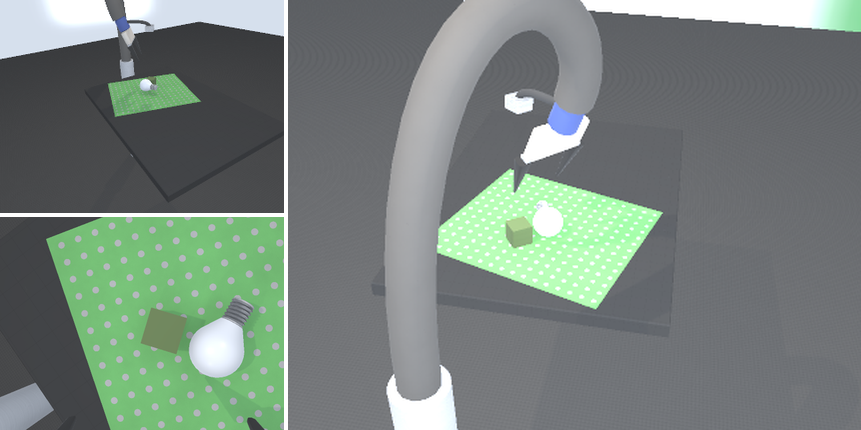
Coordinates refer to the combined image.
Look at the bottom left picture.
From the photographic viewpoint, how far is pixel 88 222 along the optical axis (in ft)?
0.937

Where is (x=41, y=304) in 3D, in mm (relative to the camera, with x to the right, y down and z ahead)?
(-129, -24, 293)

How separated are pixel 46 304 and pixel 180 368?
189 mm

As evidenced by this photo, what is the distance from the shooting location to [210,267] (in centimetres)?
26.2

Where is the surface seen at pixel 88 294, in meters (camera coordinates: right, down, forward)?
(-0.068, -0.037, 0.284)

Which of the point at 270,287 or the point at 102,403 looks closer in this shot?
the point at 270,287

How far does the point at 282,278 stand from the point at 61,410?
1.054 feet

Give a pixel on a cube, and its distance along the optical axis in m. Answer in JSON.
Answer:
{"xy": [163, 330], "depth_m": 0.230}

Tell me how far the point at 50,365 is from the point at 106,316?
0.316 feet

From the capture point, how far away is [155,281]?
0.891 feet

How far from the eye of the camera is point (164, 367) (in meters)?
0.269

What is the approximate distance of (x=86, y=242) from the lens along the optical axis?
0.936ft

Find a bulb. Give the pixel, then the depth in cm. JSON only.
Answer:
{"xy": [221, 342], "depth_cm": 20.5}

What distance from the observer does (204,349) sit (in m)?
0.210

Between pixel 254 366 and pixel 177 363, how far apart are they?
94 millimetres

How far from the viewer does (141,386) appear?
27.3 cm

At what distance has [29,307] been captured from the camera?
0.970 feet
